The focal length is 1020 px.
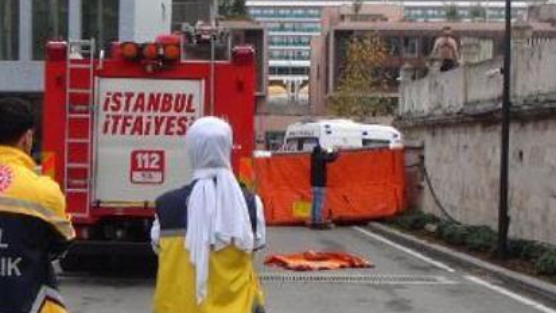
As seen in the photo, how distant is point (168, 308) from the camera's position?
14.6 feet

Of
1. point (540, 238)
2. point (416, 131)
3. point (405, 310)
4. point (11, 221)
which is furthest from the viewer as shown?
point (416, 131)

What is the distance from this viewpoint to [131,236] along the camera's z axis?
42.4 feet

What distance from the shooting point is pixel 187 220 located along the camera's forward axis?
14.6 feet

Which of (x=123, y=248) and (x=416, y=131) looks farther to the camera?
(x=416, y=131)

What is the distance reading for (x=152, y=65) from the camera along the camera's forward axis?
41.9ft

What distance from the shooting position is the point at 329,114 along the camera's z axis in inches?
2939

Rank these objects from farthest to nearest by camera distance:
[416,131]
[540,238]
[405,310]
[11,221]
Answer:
[416,131], [540,238], [405,310], [11,221]

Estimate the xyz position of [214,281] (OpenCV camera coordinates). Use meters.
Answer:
(-0.27, 0.54, 4.41)

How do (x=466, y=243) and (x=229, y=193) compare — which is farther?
(x=466, y=243)

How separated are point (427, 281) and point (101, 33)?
22.5 meters

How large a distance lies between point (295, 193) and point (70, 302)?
13.0m

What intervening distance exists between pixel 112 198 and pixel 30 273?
836 cm

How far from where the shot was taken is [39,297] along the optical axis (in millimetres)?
4463

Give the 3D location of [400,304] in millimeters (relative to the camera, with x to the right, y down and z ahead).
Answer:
(1449, 1749, 12226)

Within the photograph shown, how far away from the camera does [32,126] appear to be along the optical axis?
4.73 meters

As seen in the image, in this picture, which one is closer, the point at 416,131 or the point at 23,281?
the point at 23,281

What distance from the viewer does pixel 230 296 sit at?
4454 millimetres

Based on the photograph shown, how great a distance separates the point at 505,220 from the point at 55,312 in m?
12.5

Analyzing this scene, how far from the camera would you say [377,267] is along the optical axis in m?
16.0

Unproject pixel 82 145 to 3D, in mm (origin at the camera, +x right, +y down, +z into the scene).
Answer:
(-2452, -144, 12693)

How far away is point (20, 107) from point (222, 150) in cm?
96

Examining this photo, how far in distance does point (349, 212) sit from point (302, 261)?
942cm
